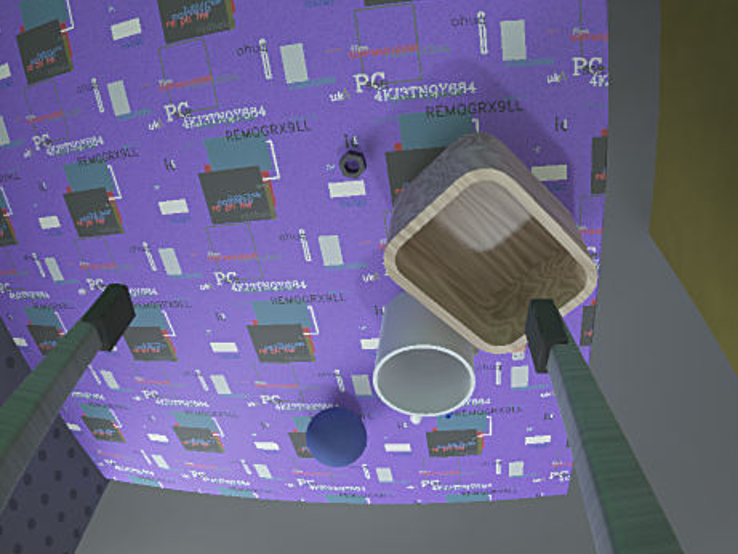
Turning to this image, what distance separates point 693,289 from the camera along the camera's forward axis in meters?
0.902

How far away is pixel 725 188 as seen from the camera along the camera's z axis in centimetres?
72.8

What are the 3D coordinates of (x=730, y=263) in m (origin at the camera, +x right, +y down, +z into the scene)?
(0.613, -0.013, 0.738)

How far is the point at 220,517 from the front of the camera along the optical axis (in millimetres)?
2148

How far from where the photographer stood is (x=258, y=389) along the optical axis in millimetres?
572

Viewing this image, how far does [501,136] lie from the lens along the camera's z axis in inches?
15.05

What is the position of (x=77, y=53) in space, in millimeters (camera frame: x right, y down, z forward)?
(-261, -189, 381)

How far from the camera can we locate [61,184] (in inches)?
17.99

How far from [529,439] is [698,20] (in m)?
0.768

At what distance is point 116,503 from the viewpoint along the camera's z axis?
2275 millimetres

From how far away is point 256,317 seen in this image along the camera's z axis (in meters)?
0.512
